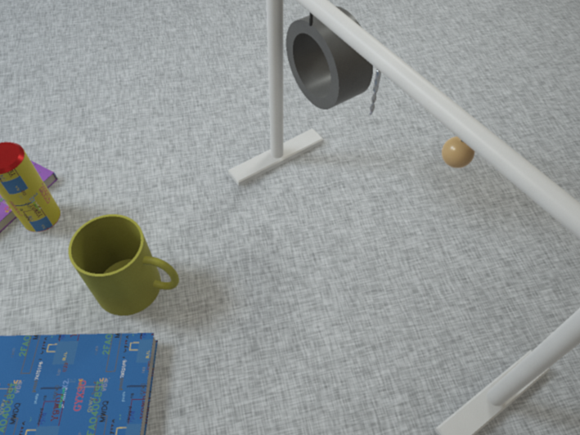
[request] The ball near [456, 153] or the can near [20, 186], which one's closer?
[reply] the ball
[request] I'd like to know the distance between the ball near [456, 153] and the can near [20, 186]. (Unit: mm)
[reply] 526 mm
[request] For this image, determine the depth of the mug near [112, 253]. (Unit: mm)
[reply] 678 mm
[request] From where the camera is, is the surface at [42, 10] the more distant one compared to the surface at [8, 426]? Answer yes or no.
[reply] yes
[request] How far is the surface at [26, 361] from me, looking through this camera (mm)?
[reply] 598 mm
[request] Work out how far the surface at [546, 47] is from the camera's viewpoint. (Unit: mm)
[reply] 985 mm
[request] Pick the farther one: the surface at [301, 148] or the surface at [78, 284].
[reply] the surface at [301, 148]
